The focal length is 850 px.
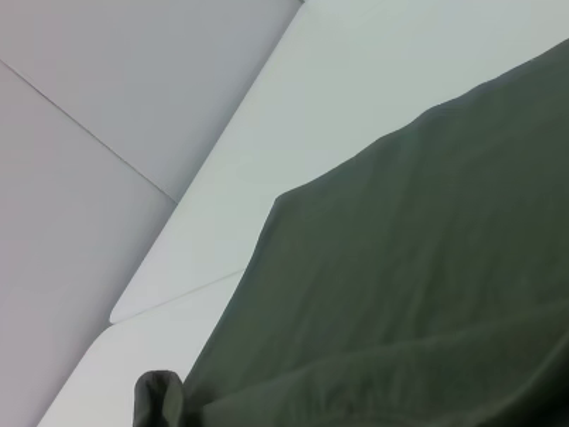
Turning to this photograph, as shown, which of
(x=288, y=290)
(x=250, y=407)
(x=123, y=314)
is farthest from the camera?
(x=123, y=314)

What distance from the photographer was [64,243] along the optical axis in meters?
0.989

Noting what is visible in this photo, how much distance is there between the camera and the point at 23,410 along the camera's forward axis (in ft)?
3.021

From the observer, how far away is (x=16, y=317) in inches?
36.97

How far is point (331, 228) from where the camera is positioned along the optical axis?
64.1 cm

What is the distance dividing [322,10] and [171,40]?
0.203m

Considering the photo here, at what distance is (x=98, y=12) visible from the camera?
1084 millimetres

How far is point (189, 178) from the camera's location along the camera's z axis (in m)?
1.106

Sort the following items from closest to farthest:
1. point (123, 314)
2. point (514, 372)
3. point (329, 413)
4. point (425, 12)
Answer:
point (514, 372) < point (329, 413) < point (425, 12) < point (123, 314)

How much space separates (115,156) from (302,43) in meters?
0.284

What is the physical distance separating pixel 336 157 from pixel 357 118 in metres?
0.048

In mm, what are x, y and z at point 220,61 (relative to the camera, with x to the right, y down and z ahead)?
(-86, -206, 1177)

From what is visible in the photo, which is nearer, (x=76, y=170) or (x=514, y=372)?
(x=514, y=372)

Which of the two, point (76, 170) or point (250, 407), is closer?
point (250, 407)

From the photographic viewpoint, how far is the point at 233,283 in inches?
28.91

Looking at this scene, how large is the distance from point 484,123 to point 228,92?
0.668m

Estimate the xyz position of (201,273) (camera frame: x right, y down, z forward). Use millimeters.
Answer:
(-79, 57, 823)

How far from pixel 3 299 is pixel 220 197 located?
9.83 inches

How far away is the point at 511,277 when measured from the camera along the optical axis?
41.2 cm

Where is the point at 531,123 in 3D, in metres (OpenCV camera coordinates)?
(0.146, -0.053, 0.498)

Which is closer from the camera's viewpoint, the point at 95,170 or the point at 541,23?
the point at 541,23

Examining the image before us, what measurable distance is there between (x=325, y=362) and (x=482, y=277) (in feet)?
0.346

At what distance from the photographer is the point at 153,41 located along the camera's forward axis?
112.1 cm
